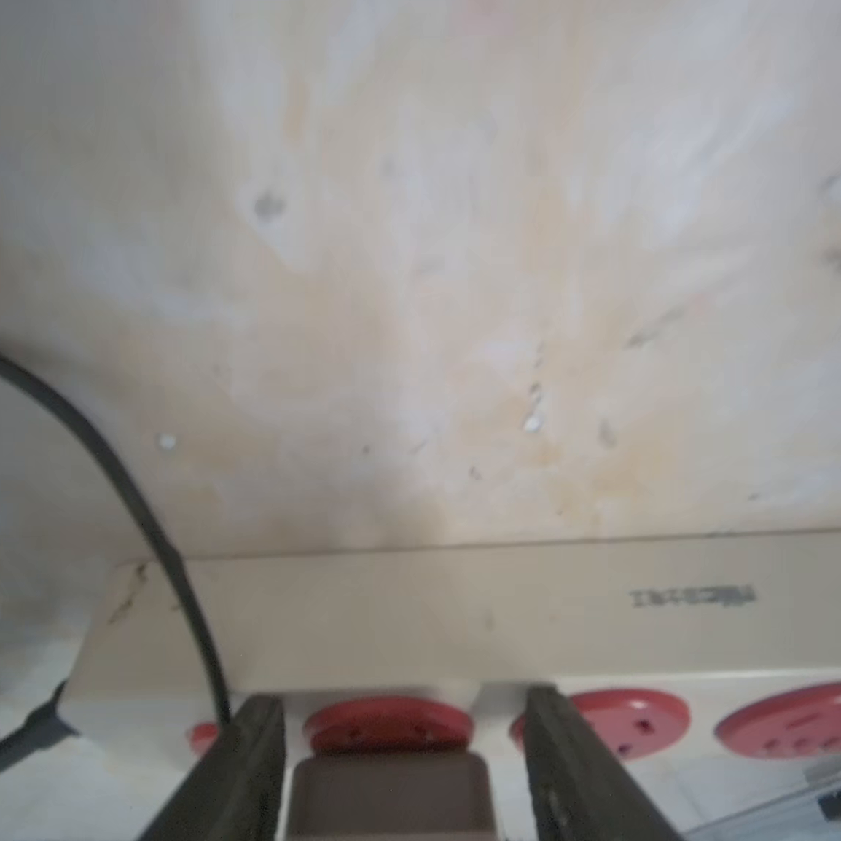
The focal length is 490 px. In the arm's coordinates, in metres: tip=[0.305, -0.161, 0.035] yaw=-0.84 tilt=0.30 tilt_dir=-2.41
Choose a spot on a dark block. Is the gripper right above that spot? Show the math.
Dark block: pixel (386, 794)
Spot straight below the gripper: (392, 709)
Offset right in the image ≈ -0.002 m
Offset up in the image ≈ -0.011 m
Image right, in the arm's axes = (cos(yaw), sin(yaw)) = (cos(-0.84), sin(-0.84)) = (0.667, -0.745)
Image up, in the arm's axes = (-sin(yaw), cos(yaw)) = (0.745, 0.667)
Move = offset right × image right + offset up × image up = -0.002 × (0.667, -0.745) + (-0.011) × (0.745, 0.667) = (-0.010, -0.006) m
New position = tip + move = (0.305, -0.161) + (-0.010, -0.006) = (0.295, -0.167) m
Length of the move = √((-0.010)² + (-0.006)²) = 0.012 m
Lined up (within 0.02 m)? 0.012 < 0.02, so yes
